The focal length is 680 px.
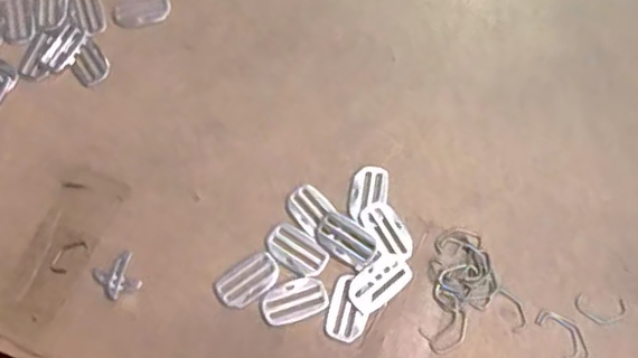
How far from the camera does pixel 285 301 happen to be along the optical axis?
47.0 cm

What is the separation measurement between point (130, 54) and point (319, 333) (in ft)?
0.892

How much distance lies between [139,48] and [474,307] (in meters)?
0.329

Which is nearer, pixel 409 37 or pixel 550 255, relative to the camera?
pixel 550 255

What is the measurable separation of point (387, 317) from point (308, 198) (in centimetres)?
10.3

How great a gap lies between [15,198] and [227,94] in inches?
6.96

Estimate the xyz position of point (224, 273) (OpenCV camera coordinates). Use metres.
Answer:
(-0.067, 0.067, 0.478)

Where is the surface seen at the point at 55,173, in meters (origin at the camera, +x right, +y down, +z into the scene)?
(-0.198, -0.004, 0.507)

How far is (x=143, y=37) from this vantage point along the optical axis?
55.3cm

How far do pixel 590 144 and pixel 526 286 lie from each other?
12.3cm

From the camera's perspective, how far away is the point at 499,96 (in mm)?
522

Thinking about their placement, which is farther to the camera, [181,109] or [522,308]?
[181,109]

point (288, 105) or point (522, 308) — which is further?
point (288, 105)

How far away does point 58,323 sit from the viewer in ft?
1.541

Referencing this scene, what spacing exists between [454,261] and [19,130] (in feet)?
1.134

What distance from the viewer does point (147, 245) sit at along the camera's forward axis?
487 millimetres

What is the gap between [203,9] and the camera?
0.556m

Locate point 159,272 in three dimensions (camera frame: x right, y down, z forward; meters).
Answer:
(-0.113, 0.066, 0.480)

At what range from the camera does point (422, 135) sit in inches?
20.14

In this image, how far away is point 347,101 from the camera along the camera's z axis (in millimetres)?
522

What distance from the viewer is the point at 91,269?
19.03 inches
